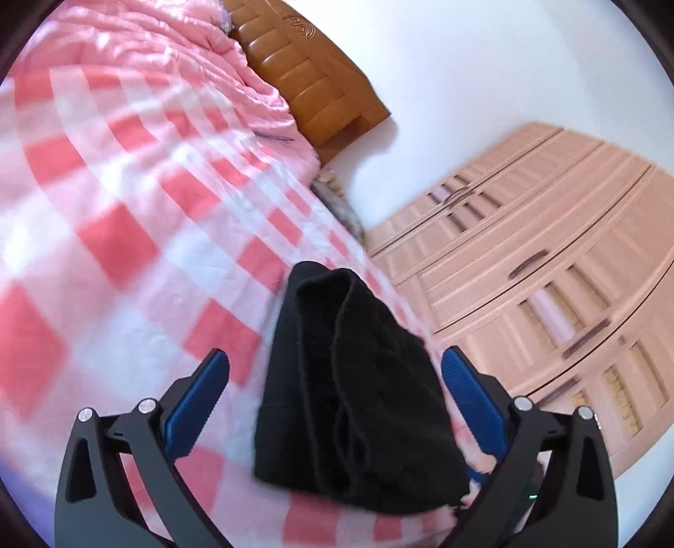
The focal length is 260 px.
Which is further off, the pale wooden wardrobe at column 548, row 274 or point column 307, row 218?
The pale wooden wardrobe at column 548, row 274.

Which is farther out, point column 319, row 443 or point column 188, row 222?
Probably point column 188, row 222.

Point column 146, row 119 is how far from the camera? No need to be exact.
I'd say 211 mm.

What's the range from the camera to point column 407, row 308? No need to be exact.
Its depth is about 680 mm.

